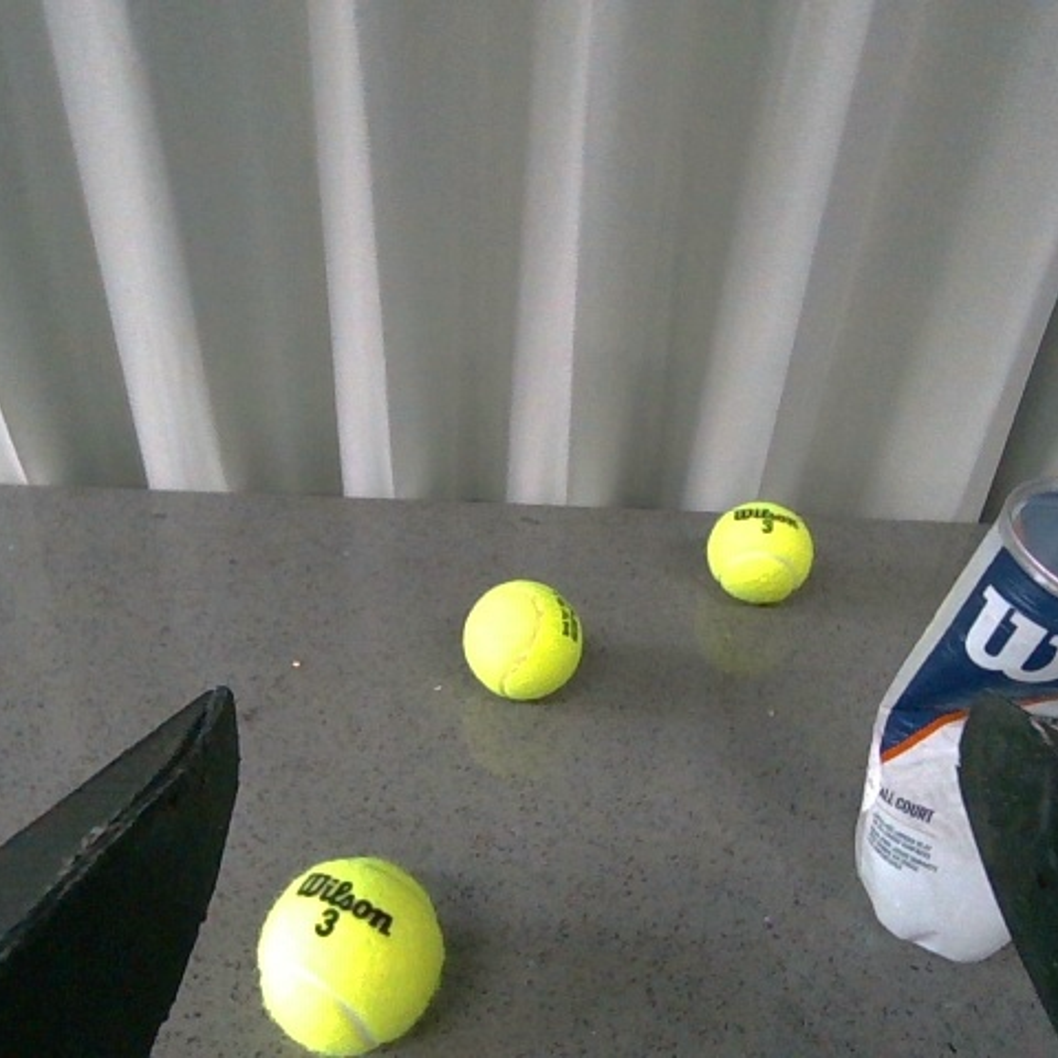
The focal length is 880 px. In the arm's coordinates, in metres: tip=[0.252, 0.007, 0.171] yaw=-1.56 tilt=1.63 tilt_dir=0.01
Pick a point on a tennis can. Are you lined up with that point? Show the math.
Tennis can: at (1015, 642)
Going straight down, the gripper lands: below the picture
Gap right in the picture ≈ 0.161 m
Gap up in the picture ≈ 0.162 m
Picture right, in the arm's axes = (cos(yaw), sin(yaw)) = (cos(-1.56), sin(-1.56)) = (0.011, -1.000)
Picture up, in the arm's axes = (-sin(yaw), cos(yaw)) = (1.000, 0.011)
Move = gap right × picture right + gap up × picture up = 0.161 × (0.011, -1.000) + 0.162 × (1.000, 0.011) = (0.164, -0.159) m
Goal = tip + move = (0.252, 0.007) + (0.164, -0.159) = (0.416, -0.152) m
Distance to move = √(0.164² + (-0.159)²) = 0.228 m
Lined up (within 0.02 m)? 0.228 ≥ 0.02, so no
